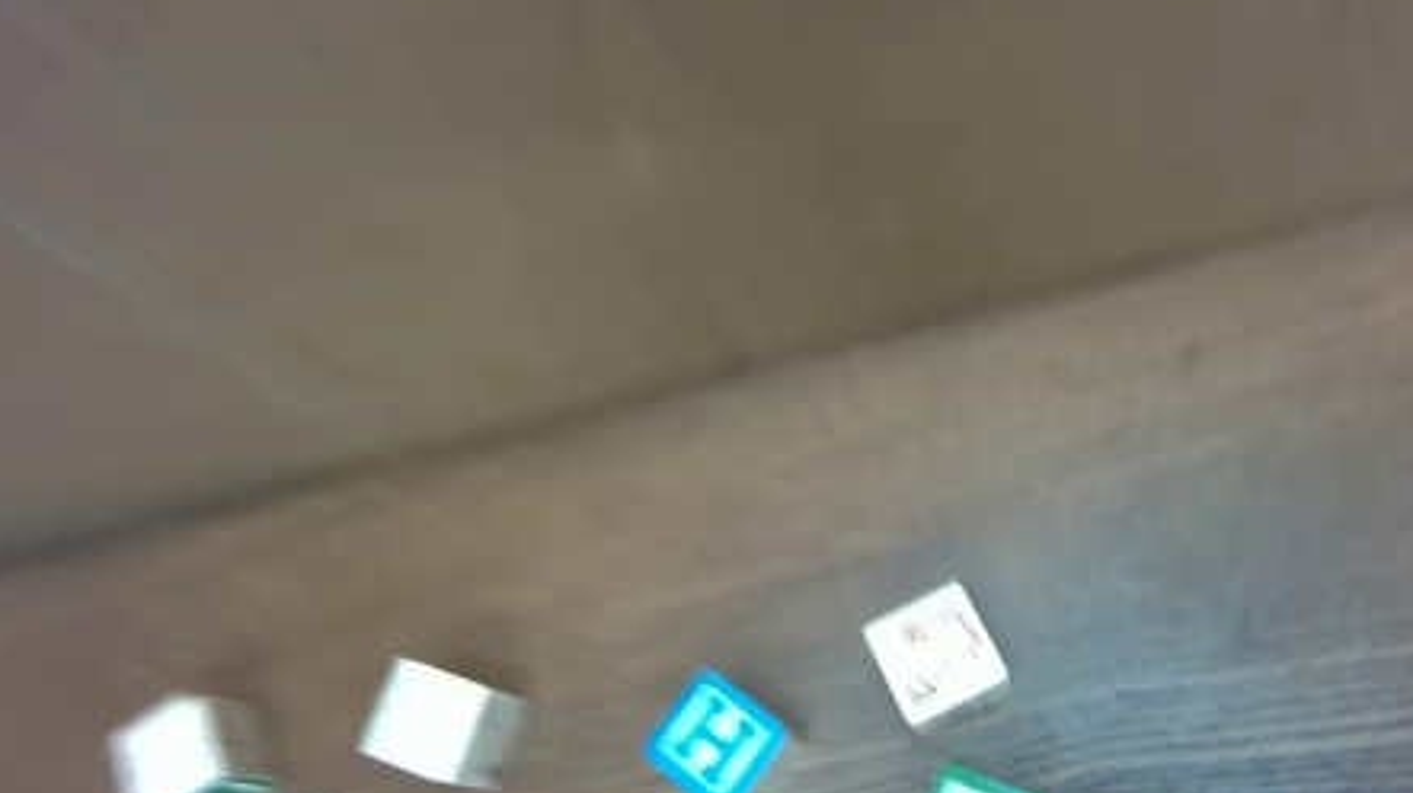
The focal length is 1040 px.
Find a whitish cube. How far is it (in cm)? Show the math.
Pixel: (931, 647)
Opposite edges: (912, 606), (965, 712)
Size in the image = √((965 - 912)² + (712 - 606)²) = 119 px
True size ≈ 3.2 cm
Depth = focal length · true size / size in the image = 1040 · 3.2 / 119 = 28.0 cm
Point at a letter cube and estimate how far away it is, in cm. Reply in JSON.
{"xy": [187, 749], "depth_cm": 33.0}
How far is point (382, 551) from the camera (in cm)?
37.5
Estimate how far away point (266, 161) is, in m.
0.242
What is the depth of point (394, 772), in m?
0.343
